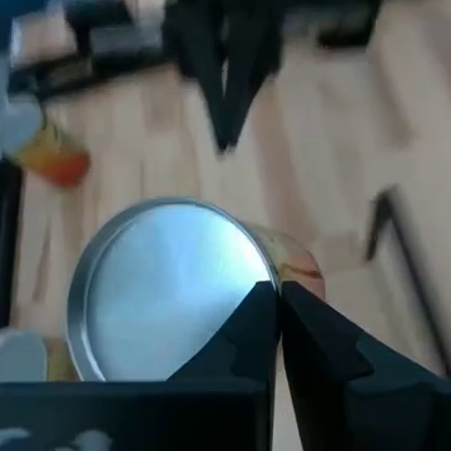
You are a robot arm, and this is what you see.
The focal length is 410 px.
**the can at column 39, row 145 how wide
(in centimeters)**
The can at column 39, row 145: about 6.1cm.

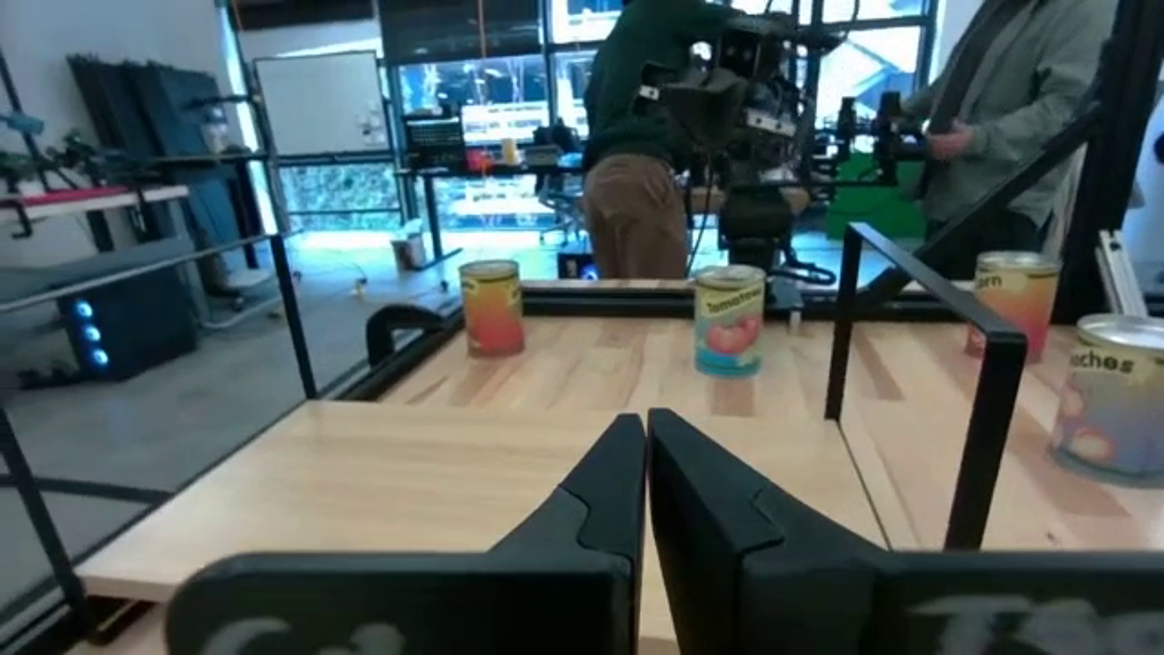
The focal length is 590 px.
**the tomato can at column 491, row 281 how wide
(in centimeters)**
The tomato can at column 491, row 281: about 6.4cm.

